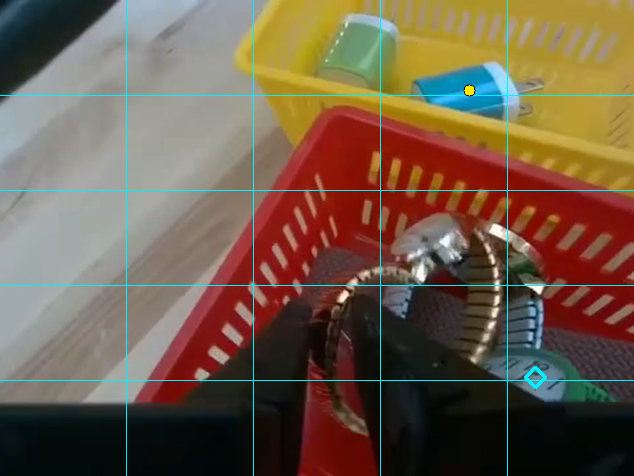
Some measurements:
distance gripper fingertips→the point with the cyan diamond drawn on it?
Approx. 5.0cm.
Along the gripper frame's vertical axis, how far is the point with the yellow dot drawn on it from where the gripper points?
Up: 5.4cm.
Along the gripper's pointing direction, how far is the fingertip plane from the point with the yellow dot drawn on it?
Approx. 8.1cm.
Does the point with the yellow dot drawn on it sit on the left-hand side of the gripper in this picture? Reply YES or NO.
NO.
